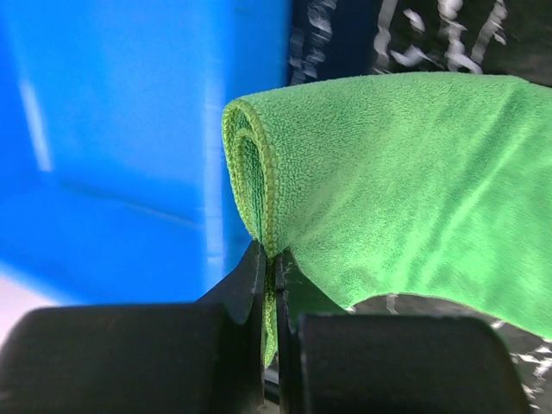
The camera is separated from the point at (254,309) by 8 cm.
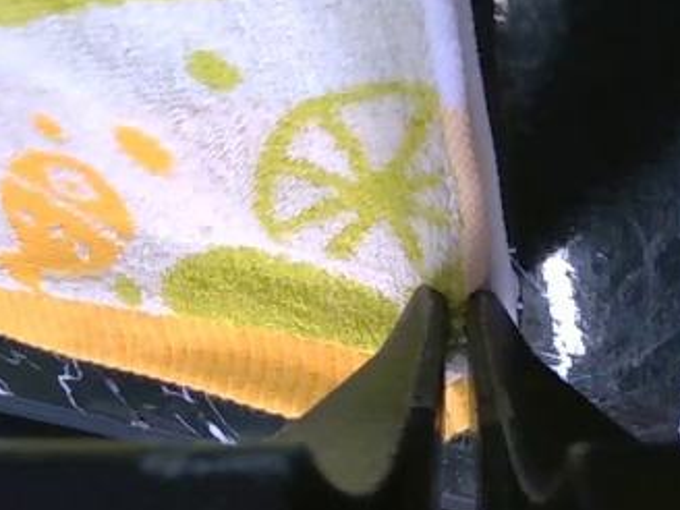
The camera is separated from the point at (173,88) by 14 cm.
